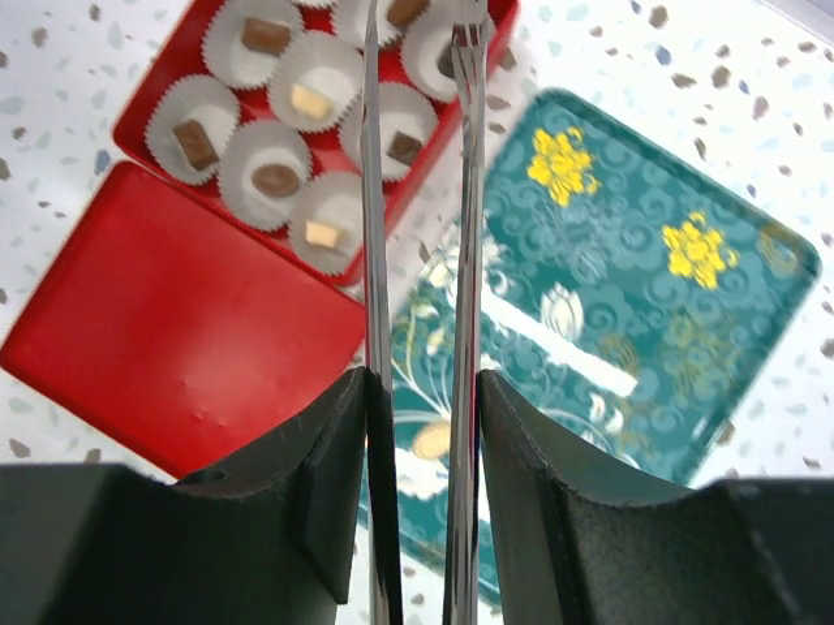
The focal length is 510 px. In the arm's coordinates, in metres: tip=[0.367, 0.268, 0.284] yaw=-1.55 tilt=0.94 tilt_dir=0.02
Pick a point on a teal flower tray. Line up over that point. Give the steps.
Teal flower tray: at (644, 292)
Where the gripper would land: (426, 363)
Error right in the image ~ 0.176 m
Error up in the image ~ 0.056 m
Image right, in the arm's axes = (cos(yaw), sin(yaw)) = (cos(-1.55), sin(-1.55)) = (0.021, -1.000)
Image up, in the arm's axes = (-sin(yaw), cos(yaw)) = (1.000, 0.021)
Move = error right * image right + error up * image up = 0.176 * (0.021, -1.000) + 0.056 * (1.000, 0.021) = (0.060, -0.175) m
Goal = tip + move = (0.367, 0.268) + (0.060, -0.175) = (0.427, 0.093) m
Distance to move = sqrt(0.060**2 + (-0.175)**2) = 0.185 m
Lined up before moving (within 0.02 m)? 0.185 >= 0.02, so no
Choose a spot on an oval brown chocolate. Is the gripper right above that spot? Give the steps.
Oval brown chocolate: at (276, 181)
Where the gripper would land: (426, 363)
Error right in the image ~ -0.114 m
Error up in the image ~ 0.140 m
Image right, in the arm's axes = (cos(yaw), sin(yaw)) = (cos(-1.55), sin(-1.55)) = (0.021, -1.000)
Image up, in the arm's axes = (-sin(yaw), cos(yaw)) = (1.000, 0.021)
Move = error right * image right + error up * image up = -0.114 * (0.021, -1.000) + 0.140 * (1.000, 0.021) = (0.138, 0.117) m
Goal = tip + move = (0.367, 0.268) + (0.138, 0.117) = (0.505, 0.385) m
Distance to move = sqrt(0.138**2 + 0.117**2) = 0.181 m
Lined up (within 0.02 m)? 0.181 >= 0.02, so no
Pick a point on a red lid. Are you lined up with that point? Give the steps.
Red lid: at (170, 328)
Where the gripper would land: (426, 363)
Error right in the image ~ -0.210 m
Error up in the image ~ 0.028 m
Image right, in the arm's axes = (cos(yaw), sin(yaw)) = (cos(-1.55), sin(-1.55)) = (0.021, -1.000)
Image up, in the arm's axes = (-sin(yaw), cos(yaw)) = (1.000, 0.021)
Move = error right * image right + error up * image up = -0.210 * (0.021, -1.000) + 0.028 * (1.000, 0.021) = (0.024, 0.211) m
Goal = tip + move = (0.367, 0.268) + (0.024, 0.211) = (0.391, 0.479) m
Distance to move = sqrt(0.024**2 + 0.211**2) = 0.212 m
Lined up (within 0.02 m)? 0.212 >= 0.02, so no
